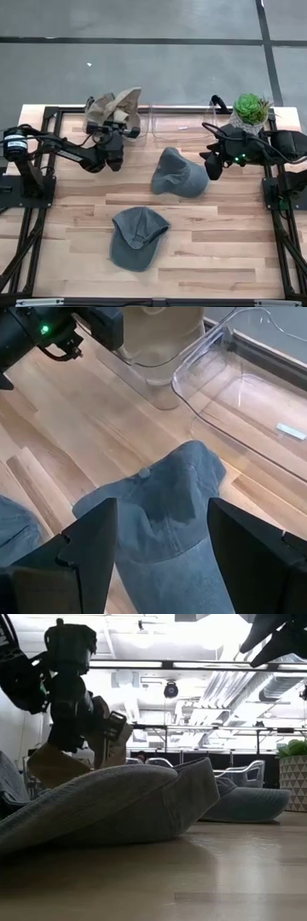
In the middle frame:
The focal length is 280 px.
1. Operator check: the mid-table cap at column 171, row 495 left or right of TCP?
Looks like right.
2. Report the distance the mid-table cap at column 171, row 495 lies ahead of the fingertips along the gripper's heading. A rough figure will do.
Approx. 22 centimetres.
